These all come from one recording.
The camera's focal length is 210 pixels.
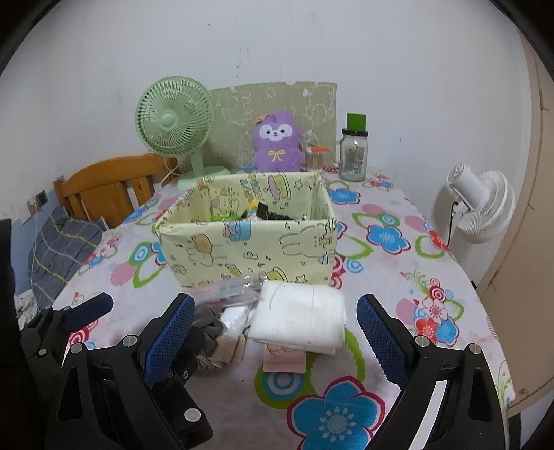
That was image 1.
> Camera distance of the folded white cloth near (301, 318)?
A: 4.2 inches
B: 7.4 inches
B
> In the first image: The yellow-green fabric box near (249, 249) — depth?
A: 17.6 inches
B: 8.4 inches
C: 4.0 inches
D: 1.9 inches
B
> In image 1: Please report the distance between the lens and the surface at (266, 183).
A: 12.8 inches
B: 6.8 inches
A
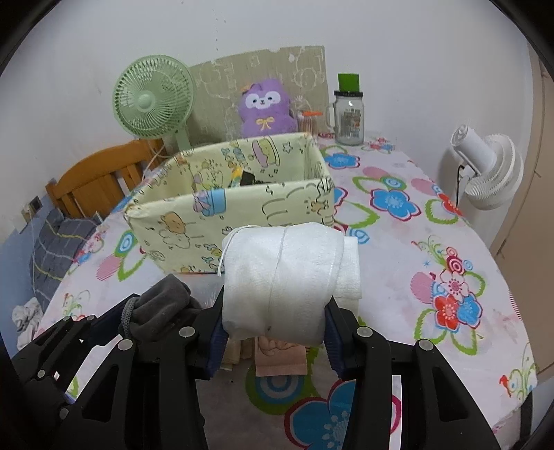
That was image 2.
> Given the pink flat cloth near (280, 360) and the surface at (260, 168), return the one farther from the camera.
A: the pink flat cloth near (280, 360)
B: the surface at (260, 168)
B
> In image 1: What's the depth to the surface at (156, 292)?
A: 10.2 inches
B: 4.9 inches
A
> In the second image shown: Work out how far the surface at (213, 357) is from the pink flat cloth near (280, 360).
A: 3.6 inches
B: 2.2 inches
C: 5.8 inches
A
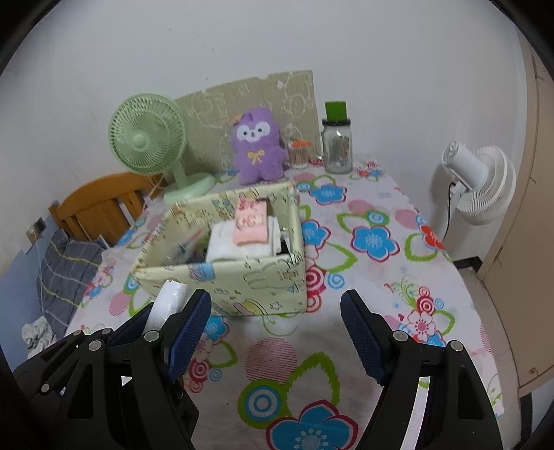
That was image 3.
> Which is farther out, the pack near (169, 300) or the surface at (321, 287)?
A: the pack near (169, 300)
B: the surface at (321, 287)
B
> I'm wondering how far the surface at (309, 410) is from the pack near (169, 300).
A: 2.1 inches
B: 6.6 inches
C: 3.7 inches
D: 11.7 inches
B
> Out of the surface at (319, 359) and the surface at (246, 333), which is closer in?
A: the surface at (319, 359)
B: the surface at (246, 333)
A
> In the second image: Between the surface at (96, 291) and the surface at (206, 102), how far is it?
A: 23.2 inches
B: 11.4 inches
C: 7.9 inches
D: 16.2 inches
A
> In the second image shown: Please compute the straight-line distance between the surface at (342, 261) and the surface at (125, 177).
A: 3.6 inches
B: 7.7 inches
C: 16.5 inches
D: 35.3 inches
D
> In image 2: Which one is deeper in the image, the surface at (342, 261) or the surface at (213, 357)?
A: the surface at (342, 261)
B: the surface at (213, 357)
A
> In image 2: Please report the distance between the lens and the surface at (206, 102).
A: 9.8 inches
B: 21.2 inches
B
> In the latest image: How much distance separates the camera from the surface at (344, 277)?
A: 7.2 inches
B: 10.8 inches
B
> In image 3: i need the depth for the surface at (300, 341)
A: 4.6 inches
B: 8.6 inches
B
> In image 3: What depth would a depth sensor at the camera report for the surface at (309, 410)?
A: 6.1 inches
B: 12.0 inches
A
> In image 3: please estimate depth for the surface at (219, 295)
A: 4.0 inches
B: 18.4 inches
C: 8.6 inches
C
